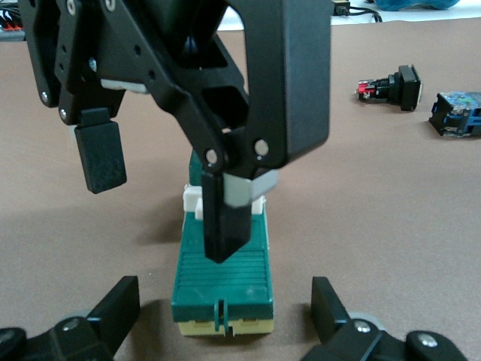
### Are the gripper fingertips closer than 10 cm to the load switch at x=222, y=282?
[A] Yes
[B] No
A

